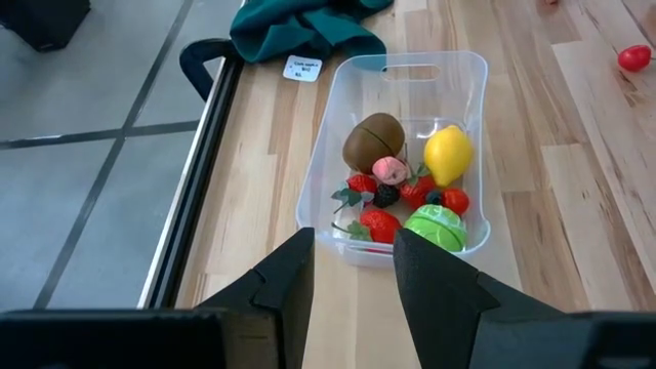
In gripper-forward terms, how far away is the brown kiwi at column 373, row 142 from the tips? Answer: About 21.3 cm.
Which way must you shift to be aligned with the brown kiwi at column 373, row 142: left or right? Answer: Right.
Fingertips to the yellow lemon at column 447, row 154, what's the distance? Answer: About 20.8 cm.
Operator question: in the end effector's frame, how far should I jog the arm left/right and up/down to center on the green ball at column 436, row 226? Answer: Right: 6.8 cm and down: 5.5 cm.
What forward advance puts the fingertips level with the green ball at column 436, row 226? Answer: About 12.5 cm.
